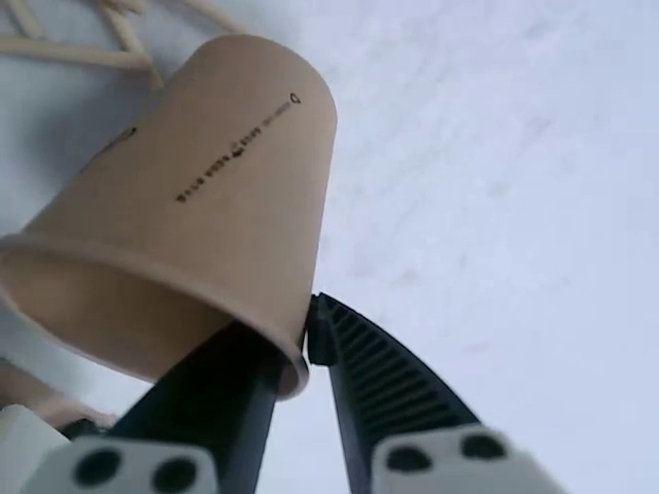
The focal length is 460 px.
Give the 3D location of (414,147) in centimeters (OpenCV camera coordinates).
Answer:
(3.3, -4.4, 20.3)

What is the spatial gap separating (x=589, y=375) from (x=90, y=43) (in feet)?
0.960

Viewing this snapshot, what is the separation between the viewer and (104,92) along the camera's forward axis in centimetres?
16.8

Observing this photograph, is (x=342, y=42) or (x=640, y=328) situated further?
(x=640, y=328)

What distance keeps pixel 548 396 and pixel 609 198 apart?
0.116 m

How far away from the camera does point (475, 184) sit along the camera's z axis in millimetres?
214

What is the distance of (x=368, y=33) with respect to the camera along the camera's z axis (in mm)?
186

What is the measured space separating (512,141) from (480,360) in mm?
114

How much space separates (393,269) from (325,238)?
37mm

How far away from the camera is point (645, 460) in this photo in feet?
0.994

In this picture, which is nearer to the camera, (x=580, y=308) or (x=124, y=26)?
(x=124, y=26)

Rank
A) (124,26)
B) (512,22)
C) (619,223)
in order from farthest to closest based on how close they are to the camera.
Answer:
(619,223) > (512,22) > (124,26)

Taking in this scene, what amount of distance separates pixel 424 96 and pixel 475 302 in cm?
10.4

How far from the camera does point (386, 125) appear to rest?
0.653 ft

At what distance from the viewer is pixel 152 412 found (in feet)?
0.288

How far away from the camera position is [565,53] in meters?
0.204

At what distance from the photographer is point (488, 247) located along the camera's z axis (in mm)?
225

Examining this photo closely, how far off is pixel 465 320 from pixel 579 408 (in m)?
0.104

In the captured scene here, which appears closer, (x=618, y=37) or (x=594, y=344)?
(x=618, y=37)

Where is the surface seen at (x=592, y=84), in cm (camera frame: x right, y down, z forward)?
(11.5, -7.4, 21.2)

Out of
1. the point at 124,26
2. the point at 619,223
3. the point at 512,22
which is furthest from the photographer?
the point at 619,223

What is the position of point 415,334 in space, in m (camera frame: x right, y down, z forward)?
(0.038, 0.044, 0.233)

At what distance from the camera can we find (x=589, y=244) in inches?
9.40
